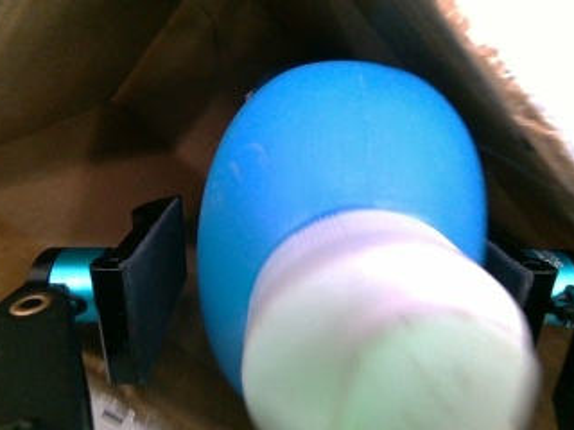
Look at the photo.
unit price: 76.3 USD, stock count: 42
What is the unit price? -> 76.3 USD
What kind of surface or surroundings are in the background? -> Brown, cardboard- or paper-like surroundings
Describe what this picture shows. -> A close-up of a blue bottle with a whitish cap, positioned between two black gripper fingers against a brown background.
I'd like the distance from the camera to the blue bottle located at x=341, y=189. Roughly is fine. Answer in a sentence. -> The blue bottle located at x=341, y=189 sits about 72 mm away.
